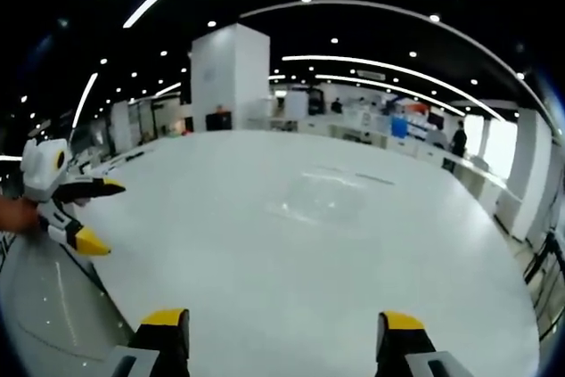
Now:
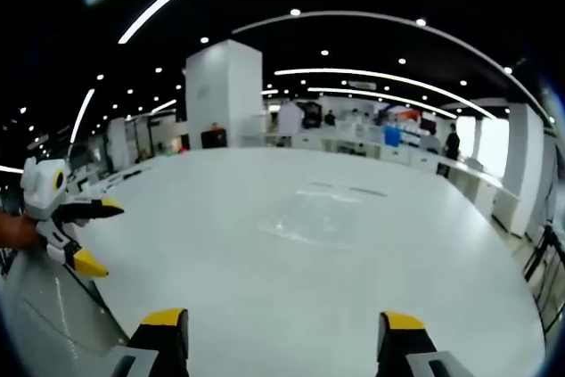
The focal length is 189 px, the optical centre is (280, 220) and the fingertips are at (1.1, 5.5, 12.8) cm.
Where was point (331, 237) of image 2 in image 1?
[336, 221]
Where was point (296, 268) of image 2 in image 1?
[301, 251]
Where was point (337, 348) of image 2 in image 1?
[339, 339]
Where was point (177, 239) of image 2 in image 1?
[181, 219]
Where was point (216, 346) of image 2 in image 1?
[218, 333]
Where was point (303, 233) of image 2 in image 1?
[308, 215]
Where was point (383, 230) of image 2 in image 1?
[389, 218]
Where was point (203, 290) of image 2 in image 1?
[206, 273]
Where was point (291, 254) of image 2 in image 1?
[296, 236]
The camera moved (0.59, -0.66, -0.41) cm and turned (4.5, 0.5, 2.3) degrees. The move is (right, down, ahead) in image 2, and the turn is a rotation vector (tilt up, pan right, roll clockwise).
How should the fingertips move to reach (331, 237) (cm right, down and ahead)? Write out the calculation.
Match in image 1: (336, 221)
Lens distortion: small
Without the rotation = (336, 221) rotated by (-4.5, -0.5, -2.3) degrees = (335, 234)
Shift in x = 335 - 331 = 4 px, too small to triangulate
Estimated depth ≈ 30.3 cm
Right of the camera ≈ 8.4 cm
Down from the camera ≈ 2.8 cm
From the fingertips = (right, down, depth) - fingertips = (8.4, 2.8, 30.3) - (1.1, 5.5, 12.8) = (7.3, -2.7, 17.5) cm
Between the fingers? no
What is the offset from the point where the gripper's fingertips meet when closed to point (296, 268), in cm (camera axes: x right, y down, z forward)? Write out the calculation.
Match in image 1: (301, 251)
Lens distortion: small
Without the rotation = (301, 251) rotated by (-4.5, -0.5, -2.3) degrees = (301, 266)
Shift in x = 301 - 296 = 5 px, too small to triangulate
Estimated depth ≈ 24.7 cm
Right of the camera = (x - centre x) × depth / focal length = (296 - 280) × 24.7 / 189 = 2.1 cm
Down from the camera = (y - centre y) × depth / focal length = (268 - 220) × 24.7 / 189 = 6.3 cm
From the fingertips = (right, down, depth) - fingertips = (2.1, 6.3, 24.7) - (1.1, 5.5, 12.8) = (1.0, 0.8, 11.9) cm
Between the fingers? no
